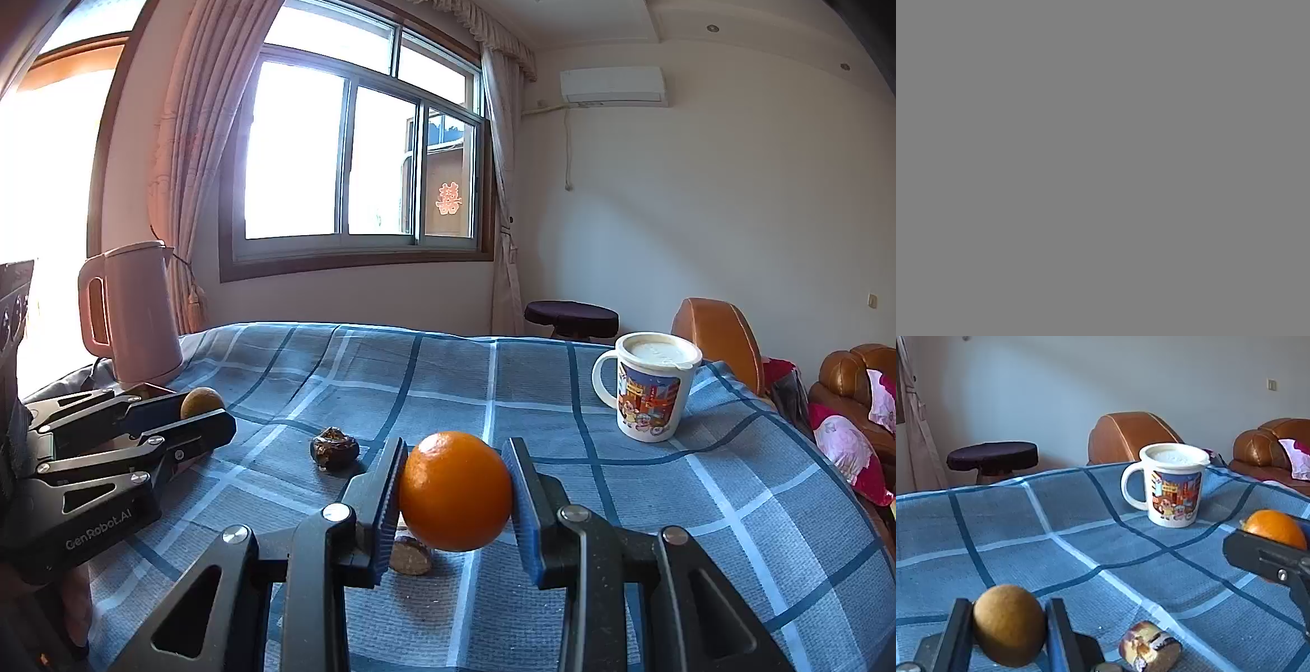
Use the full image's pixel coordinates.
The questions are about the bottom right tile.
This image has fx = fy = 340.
Input: Work out which of the point at (986, 521) and the counter at (909, 555) is closer to the camera.
Output: counter at (909, 555)
Input: Work out which of the point at (1156, 561) and the small brown round fruit at (1010, 625) is closer to the camera.
Output: small brown round fruit at (1010, 625)
Input: Work out which of the point at (1261, 444) and the point at (968, 462) is closer to the camera.
Output: point at (968, 462)
Input: The point at (1094, 345) is how far from the camera? I need it in centimetres.
Output: 230
Input: What's the depth to the point at (994, 342)? I need it in centimetres.
Output: 221
Input: The point at (1283, 440) — depth? I need it in centimetres.
Output: 227
Input: Straight-line distance, the counter at (909, 555) to the small brown round fruit at (1010, 625)? I need it in centimetres.
Output: 29
